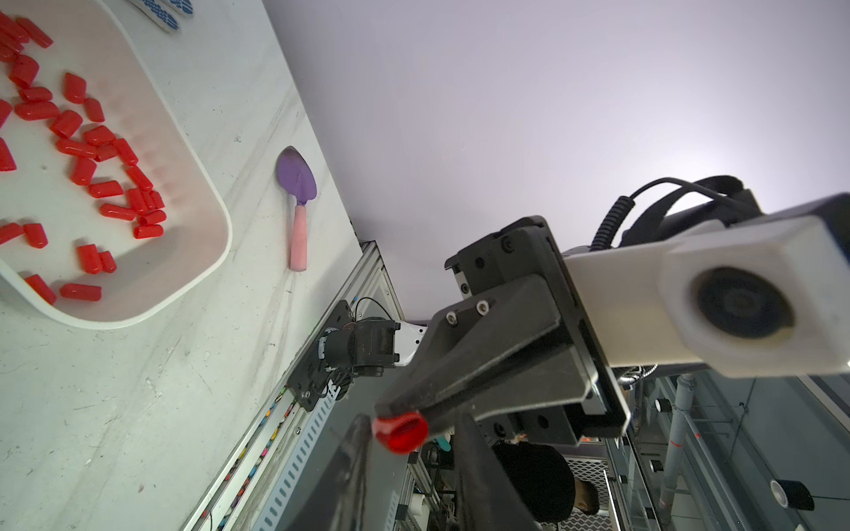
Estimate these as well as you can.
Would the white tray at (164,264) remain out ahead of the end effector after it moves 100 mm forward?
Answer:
yes
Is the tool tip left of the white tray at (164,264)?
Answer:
no
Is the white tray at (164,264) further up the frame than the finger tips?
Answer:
yes
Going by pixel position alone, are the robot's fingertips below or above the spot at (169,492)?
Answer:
above
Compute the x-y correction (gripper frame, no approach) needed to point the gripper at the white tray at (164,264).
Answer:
left 264 mm; down 54 mm
